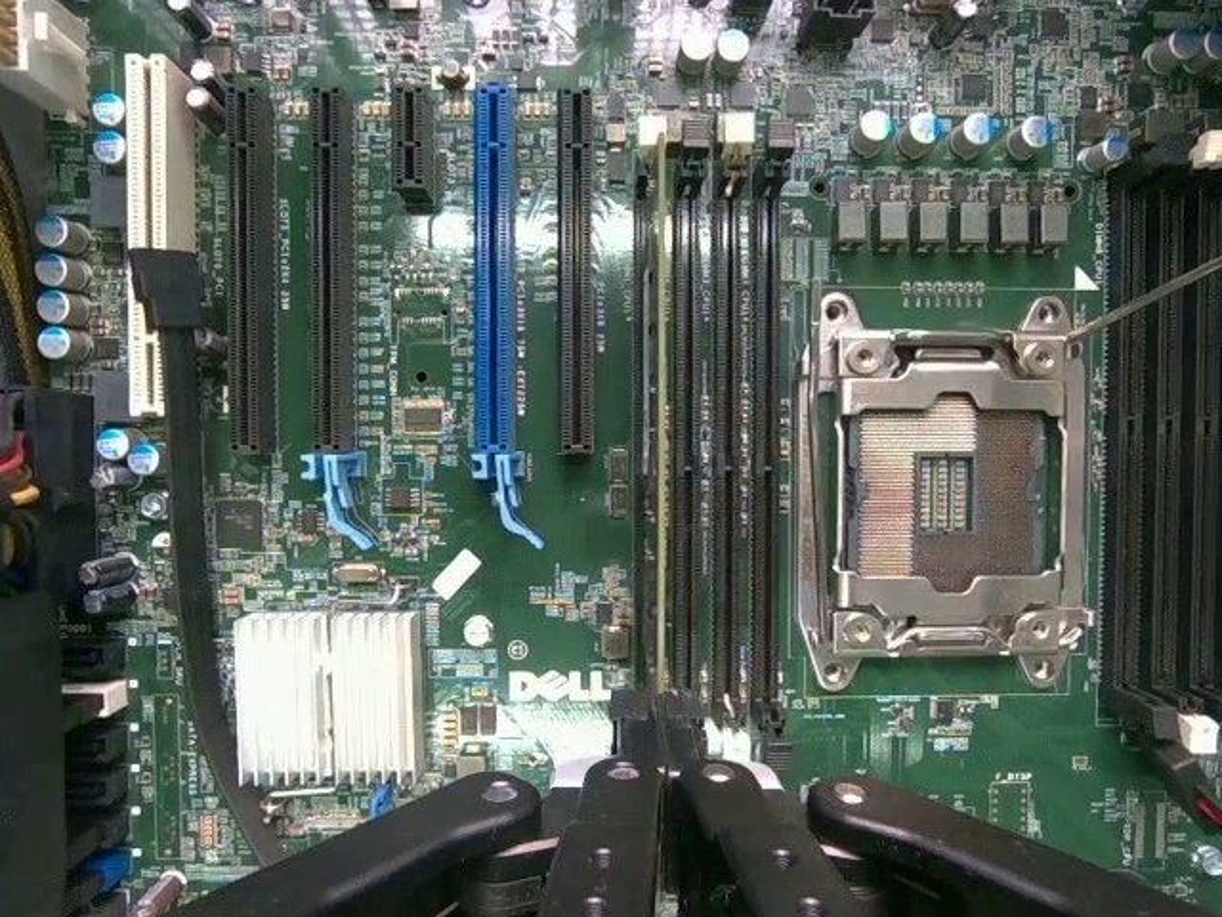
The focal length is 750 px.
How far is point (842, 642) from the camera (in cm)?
19.4
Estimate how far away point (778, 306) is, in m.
0.193
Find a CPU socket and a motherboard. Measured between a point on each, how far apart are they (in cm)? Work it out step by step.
CPU socket: pixel (944, 533), depth ~ 19.5 cm
Motherboard: pixel (642, 354), depth ~ 19.3 cm
Difference in the image plane ~ 9.1 cm
Depth difference = 19.5 - 19.3 = 0.2 cm
Total distance = sqrt(difference in the image plane**2 + depth difference**2) = sqrt(9.1**2 + 0.2**2) = 9.1 cm
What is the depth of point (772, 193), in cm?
19.0
